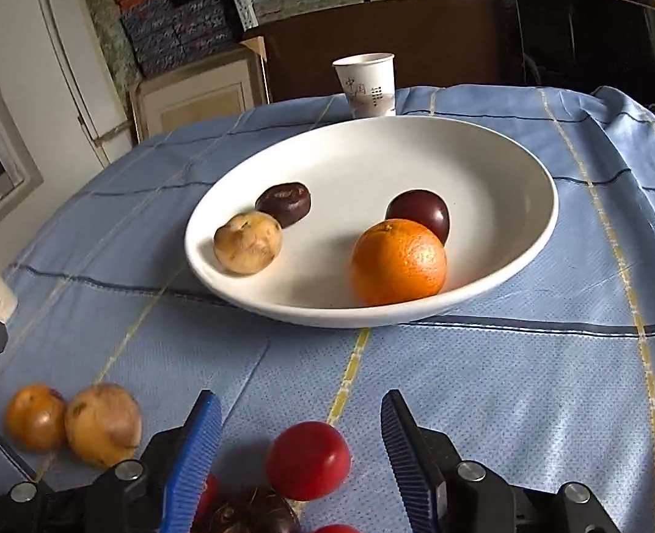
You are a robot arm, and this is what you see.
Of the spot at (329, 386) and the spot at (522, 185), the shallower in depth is the spot at (329, 386).
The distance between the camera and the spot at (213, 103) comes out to 129 cm.
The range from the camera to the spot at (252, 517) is 11 cm.
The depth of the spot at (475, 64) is 101 cm.
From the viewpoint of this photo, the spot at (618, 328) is 16 cm away.
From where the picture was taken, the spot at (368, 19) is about 104 cm away.
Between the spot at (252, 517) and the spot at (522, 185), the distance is 26 cm.
